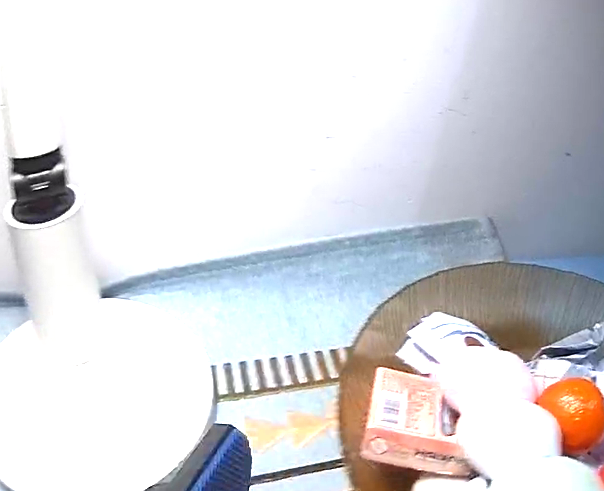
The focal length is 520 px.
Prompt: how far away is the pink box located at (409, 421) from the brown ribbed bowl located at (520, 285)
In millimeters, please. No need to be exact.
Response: About 149 millimeters

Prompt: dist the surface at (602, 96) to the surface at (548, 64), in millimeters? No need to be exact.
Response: About 71 millimeters

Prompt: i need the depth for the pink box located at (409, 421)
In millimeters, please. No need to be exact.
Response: About 228 millimeters

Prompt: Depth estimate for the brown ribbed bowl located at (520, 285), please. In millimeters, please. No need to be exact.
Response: About 327 millimeters

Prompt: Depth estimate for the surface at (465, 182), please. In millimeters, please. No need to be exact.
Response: About 399 millimeters

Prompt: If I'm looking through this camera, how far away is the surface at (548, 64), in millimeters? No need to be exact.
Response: About 351 millimeters

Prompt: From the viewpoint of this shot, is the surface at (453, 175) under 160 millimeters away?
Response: No

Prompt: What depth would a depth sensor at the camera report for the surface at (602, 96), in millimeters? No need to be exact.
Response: About 376 millimeters

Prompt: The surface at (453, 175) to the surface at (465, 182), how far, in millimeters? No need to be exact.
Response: About 14 millimeters

